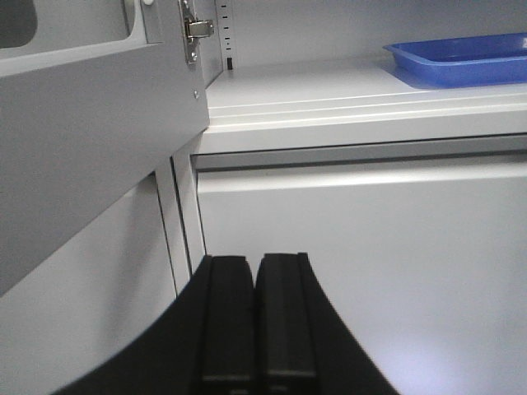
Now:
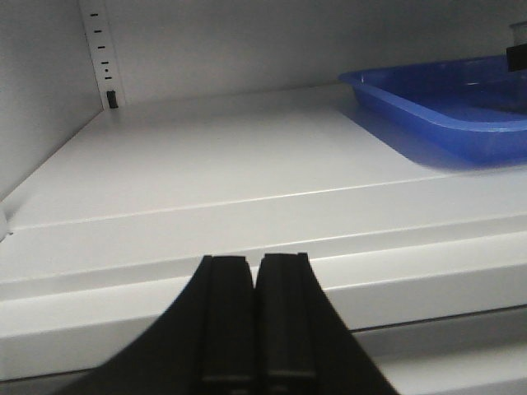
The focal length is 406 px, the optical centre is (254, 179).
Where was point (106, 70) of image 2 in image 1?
[228, 43]
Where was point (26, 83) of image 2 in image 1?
[199, 45]
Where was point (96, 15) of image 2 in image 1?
[225, 6]
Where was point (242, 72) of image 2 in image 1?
[319, 46]
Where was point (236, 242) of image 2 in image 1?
[313, 110]
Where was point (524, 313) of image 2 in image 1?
[445, 143]
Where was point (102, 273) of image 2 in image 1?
[256, 117]
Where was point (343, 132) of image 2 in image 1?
[379, 77]
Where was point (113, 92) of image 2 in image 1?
[230, 58]
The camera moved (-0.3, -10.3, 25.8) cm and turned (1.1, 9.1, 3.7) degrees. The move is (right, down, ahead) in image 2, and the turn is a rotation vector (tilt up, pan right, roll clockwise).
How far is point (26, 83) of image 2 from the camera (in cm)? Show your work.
Same point in image 1: (199, 45)
Lens distortion: small
With the camera's turn undone = (199, 45) rotated by (-1.1, -9.1, -3.7) degrees = (123, 55)
Shift in x = 123 - 26 = 97 px
Pixels from centre = 123 - 254 = -131 px
Depth = (focal length * move right - pixels from centre * move ahead) / shift = (406 * (-0.3) - (-131) * 25.8) / 97 = (-121.8 - (-3379.8)) / 97 = 3258 / 97 = 33.6 cm
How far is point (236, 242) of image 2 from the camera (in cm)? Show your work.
Same point in image 1: (313, 110)
Lens distortion: small
With the camera's turn undone = (313, 110) rotated by (-1.1, -9.1, -3.7) degrees = (244, 117)
Shift in y = 117 - 242 = -125 px
Pixels from centre = 117 - 179 = -62 px
Depth = (focal length * move down - pixels from centre * move ahead) / shift = (406 * (-10.3) - (-62) * 25.8) / (-125) = (-4181.8 - (-1599.6)) / (-125) = -2582.2 / (-125) = 20.7 cm
